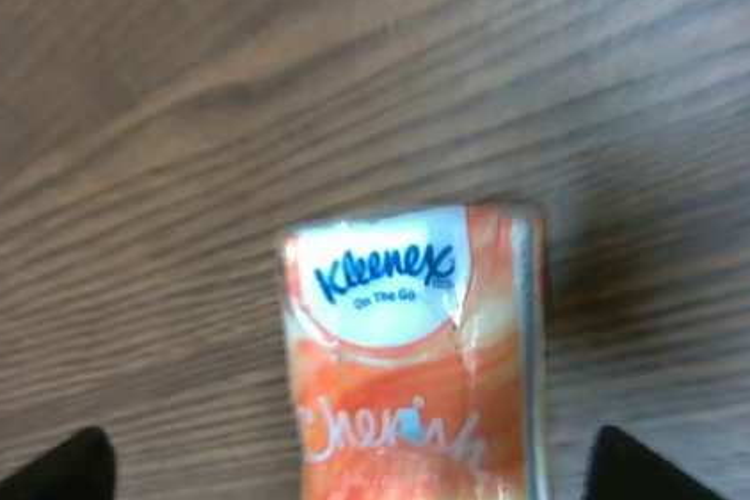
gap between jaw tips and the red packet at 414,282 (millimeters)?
34 millimeters
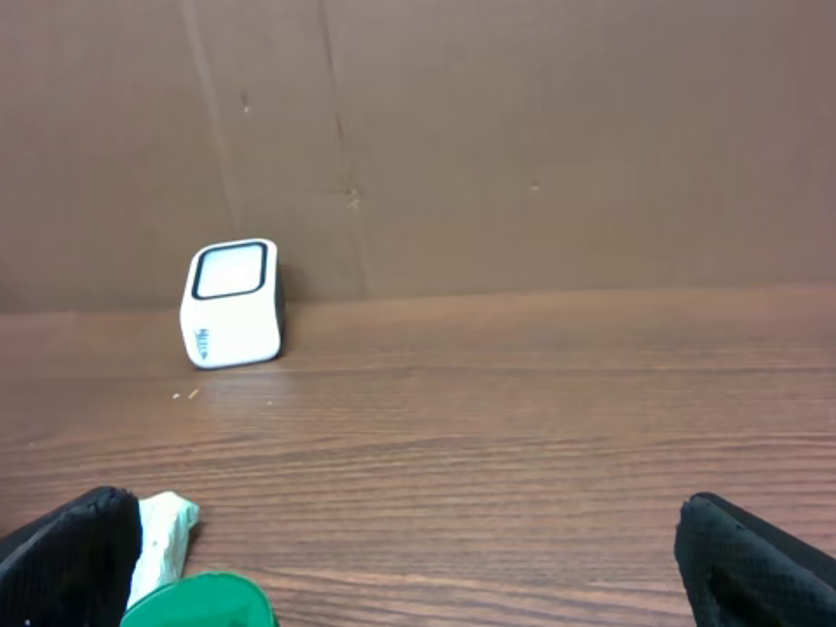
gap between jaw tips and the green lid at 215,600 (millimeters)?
148 millimeters
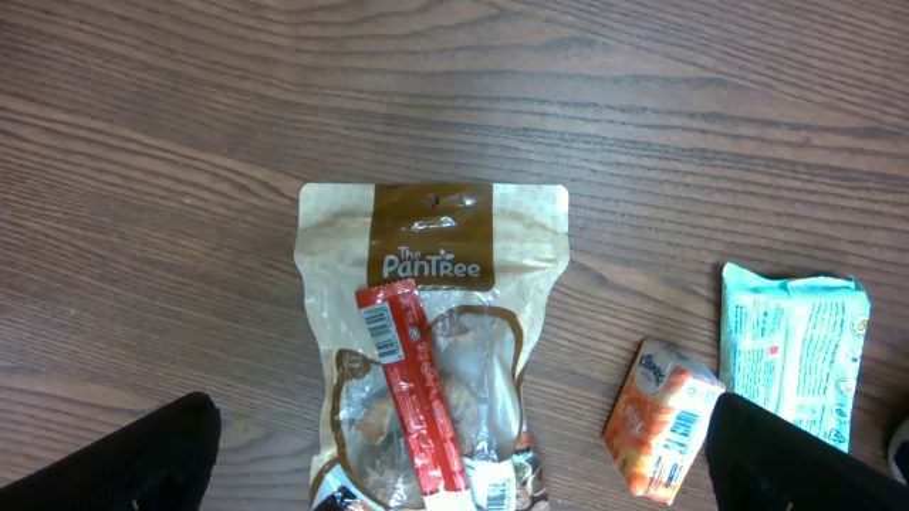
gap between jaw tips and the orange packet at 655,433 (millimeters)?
193 millimeters
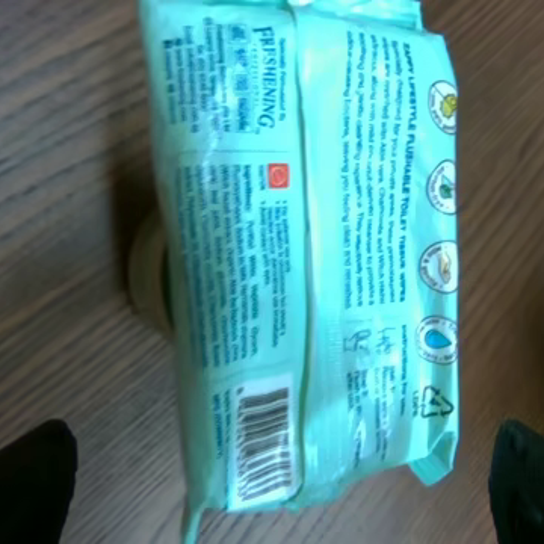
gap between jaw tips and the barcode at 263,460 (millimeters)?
14 millimeters
